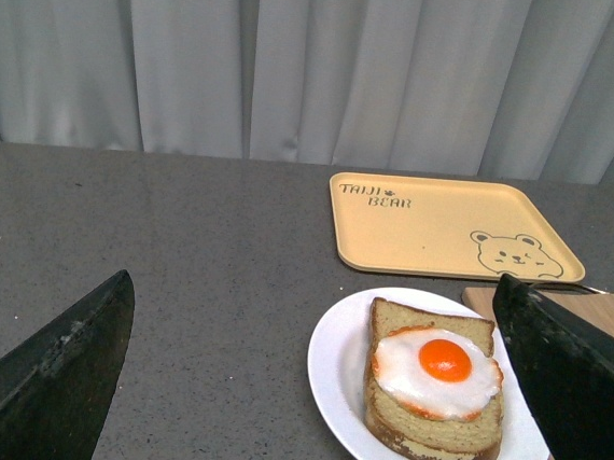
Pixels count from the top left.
(1) In the camera view, is neither 'the gripper is left of the slice at x=416, y=437' nor 'the slice at x=416, y=437 is right of the gripper' false?
Solution: yes
(2) Which way should a virtual pan shift the view, right or left, so that the slice at x=416, y=437 drifts toward the edge?
Solution: left
